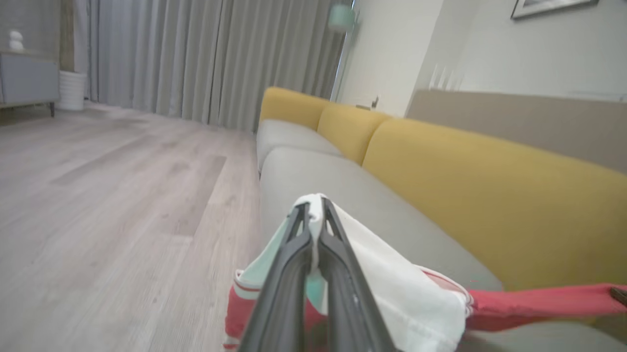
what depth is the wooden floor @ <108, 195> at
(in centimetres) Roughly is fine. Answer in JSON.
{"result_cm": 109}

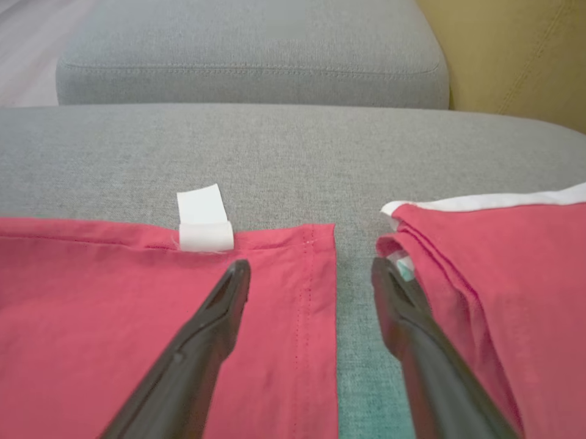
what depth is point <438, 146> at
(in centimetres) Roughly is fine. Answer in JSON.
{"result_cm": 24}

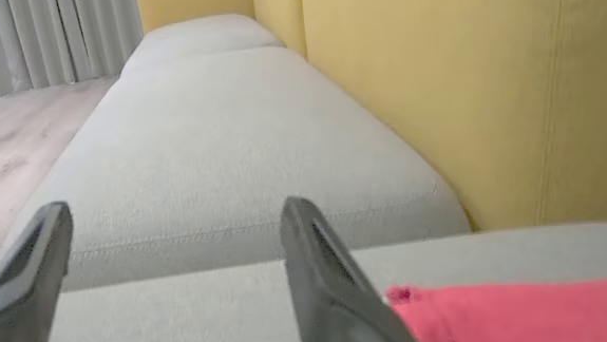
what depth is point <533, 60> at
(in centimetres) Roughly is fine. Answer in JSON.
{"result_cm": 54}

